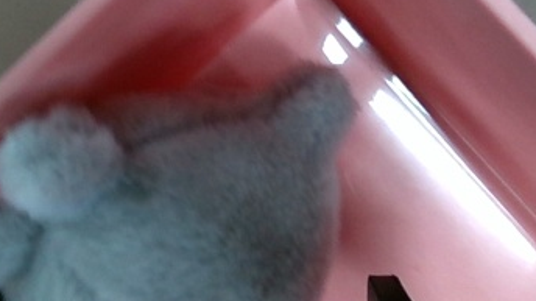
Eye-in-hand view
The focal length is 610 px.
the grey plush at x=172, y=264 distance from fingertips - 3.9 cm
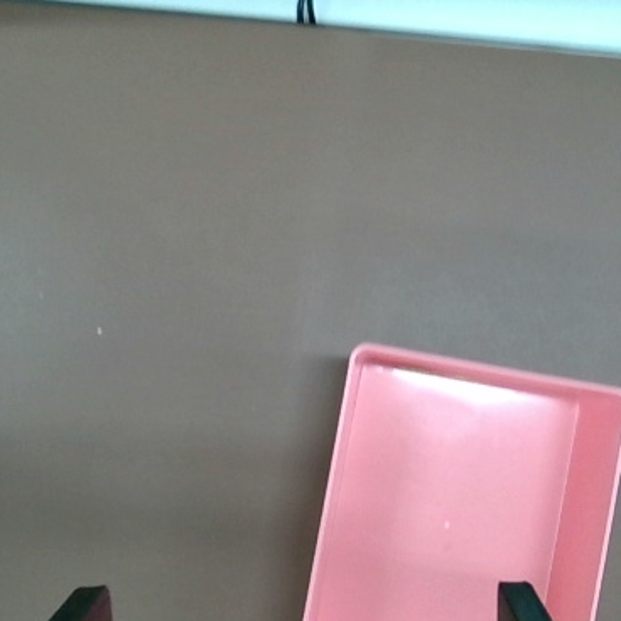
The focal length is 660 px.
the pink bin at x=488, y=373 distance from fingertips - 44.3 cm
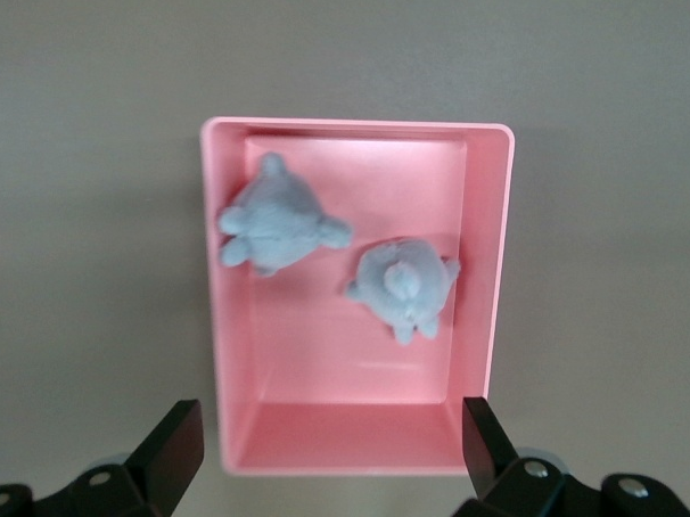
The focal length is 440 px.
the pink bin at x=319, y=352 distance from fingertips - 33.1 cm
